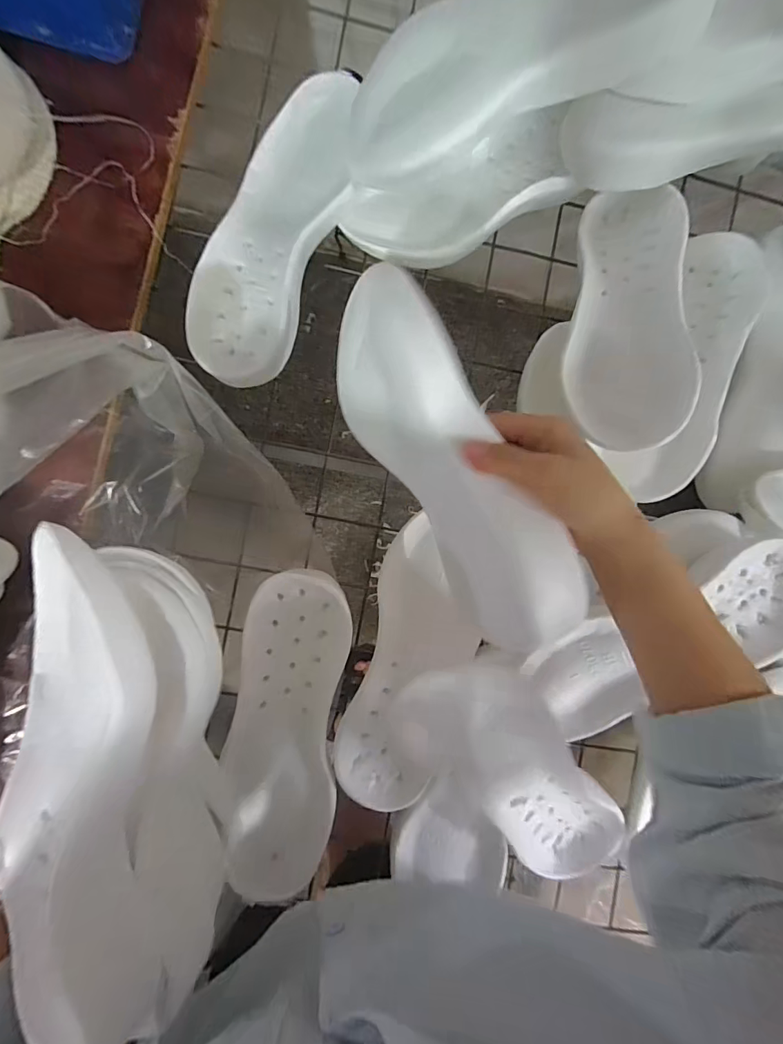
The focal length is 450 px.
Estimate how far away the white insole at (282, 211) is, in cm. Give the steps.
Endpoints: (334, 72), (220, 383)
True span ≈ 30.8 cm
Span in pixels = √((334 − 220)² + (383 − 72)²) = 331 px
Distance from the camera = focal length × true span ÷ span in pixels = 450 × 30.8 ÷ 331 = 41.9 cm
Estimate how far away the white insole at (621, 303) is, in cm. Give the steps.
Endpoints: (616, 192), (637, 452)
True span ≈ 24.8 cm
Span in pixels = √((637 − 616)² + (452 − 192)²) = 261 px
Distance from the camera = focal length × true span ÷ span in pixels = 450 × 24.8 ÷ 261 = 42.8 cm
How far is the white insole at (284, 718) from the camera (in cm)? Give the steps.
Endpoints: (297, 570), (266, 906)
True span ≈ 32.6 cm
Span in pixels = √((297 − 266)² + (906 − 570)²) = 337 px
Distance from the camera = focal length × true span ÷ span in pixels = 450 × 32.6 ÷ 337 = 43.5 cm
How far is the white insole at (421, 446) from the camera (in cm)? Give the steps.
Endpoints: (349, 294), (553, 642)
True span ≈ 28.9 cm
Span in pixels = √((553 − 349)² + (642 − 294)²) = 403 px
Distance from the camera = focal length × true span ÷ span in pixels = 450 × 28.9 ÷ 403 = 32.3 cm
